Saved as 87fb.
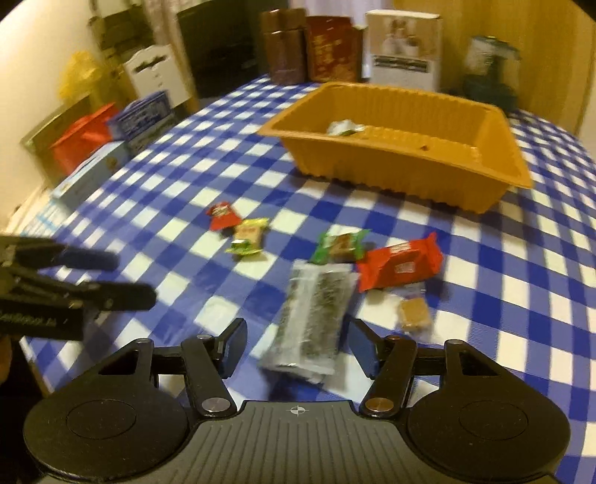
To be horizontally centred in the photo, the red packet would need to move left.
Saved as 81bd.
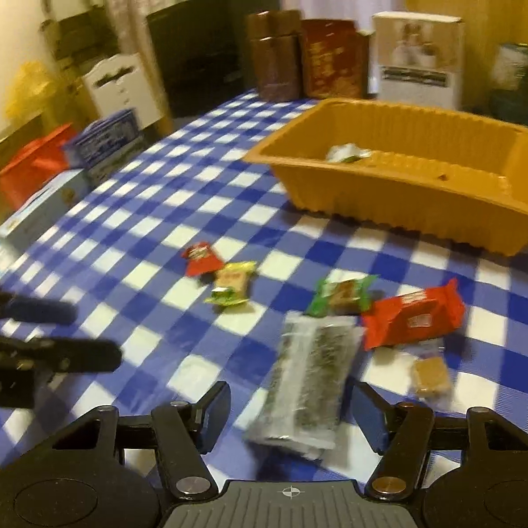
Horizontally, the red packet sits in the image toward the right.
